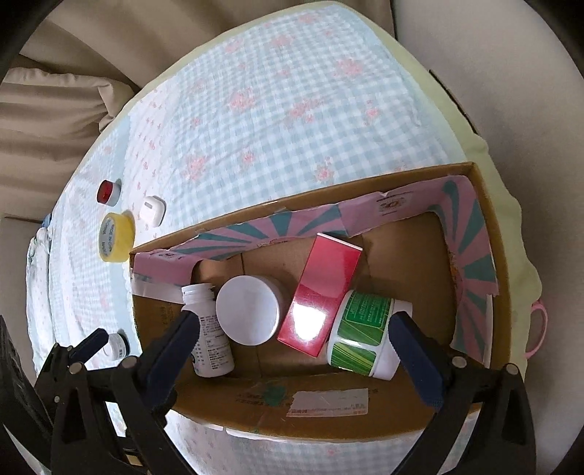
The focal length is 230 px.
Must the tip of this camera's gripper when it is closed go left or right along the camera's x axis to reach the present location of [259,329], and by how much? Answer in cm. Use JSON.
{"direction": "left", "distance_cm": 3.1}

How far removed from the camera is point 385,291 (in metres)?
0.195

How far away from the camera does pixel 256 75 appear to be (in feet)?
0.901

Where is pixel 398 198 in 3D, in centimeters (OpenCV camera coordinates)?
(7.2, -3.4, 13.9)

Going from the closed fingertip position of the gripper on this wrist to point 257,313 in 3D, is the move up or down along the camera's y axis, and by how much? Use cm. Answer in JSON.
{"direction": "down", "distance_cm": 2.2}

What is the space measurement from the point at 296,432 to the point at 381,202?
0.572 feet

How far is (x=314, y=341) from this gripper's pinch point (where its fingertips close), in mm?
68

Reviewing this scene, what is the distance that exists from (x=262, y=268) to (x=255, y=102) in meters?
0.232

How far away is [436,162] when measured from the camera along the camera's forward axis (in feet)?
0.614

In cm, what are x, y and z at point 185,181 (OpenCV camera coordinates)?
(-15.8, -9.8, 29.2)

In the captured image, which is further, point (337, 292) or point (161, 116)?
point (161, 116)

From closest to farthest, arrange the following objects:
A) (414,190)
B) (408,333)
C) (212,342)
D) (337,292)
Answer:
1. (408,333)
2. (414,190)
3. (337,292)
4. (212,342)

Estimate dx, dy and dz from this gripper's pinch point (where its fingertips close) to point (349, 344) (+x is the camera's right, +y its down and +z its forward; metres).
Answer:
(0.039, 0.031, 0.015)

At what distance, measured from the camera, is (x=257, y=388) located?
0.625 ft

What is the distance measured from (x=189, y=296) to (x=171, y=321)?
0.126 ft

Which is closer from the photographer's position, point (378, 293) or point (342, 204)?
point (342, 204)

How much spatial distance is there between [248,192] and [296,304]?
14.4 centimetres

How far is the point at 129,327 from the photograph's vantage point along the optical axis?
12.37 inches

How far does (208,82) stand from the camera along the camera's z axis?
0.309 m

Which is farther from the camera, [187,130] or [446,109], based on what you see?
[187,130]

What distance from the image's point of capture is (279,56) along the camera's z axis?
266mm

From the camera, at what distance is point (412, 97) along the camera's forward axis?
0.648 feet

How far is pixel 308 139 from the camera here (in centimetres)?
23.7

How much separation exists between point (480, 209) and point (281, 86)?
29.0 centimetres

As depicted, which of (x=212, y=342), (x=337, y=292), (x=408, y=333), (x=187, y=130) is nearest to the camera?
(x=408, y=333)

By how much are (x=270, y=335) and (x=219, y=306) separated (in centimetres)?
5.9

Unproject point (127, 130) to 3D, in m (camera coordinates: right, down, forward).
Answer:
(-0.418, -0.297, 0.390)
